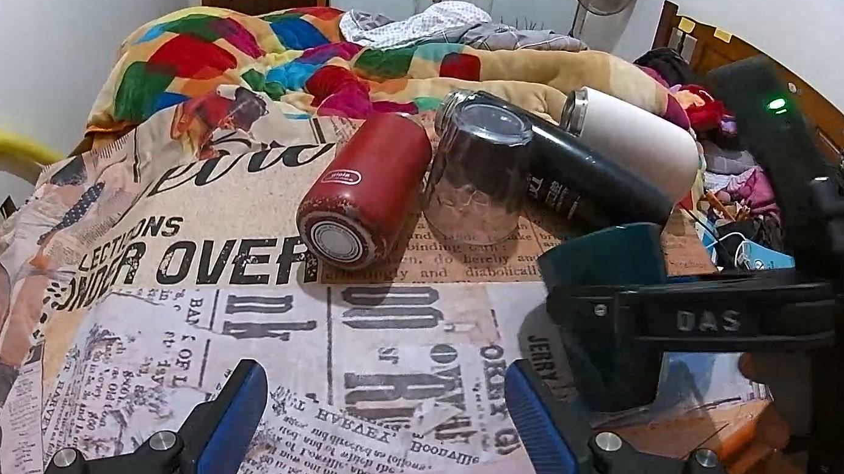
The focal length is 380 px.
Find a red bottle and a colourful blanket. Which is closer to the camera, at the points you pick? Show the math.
Red bottle: at (353, 214), depth ≈ 19.5 cm
Colourful blanket: at (295, 57), depth ≈ 74.9 cm
Comparison: 19.5 < 74.9
Closer: red bottle
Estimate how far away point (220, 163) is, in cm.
31.7
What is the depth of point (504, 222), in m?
0.250
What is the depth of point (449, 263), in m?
0.246
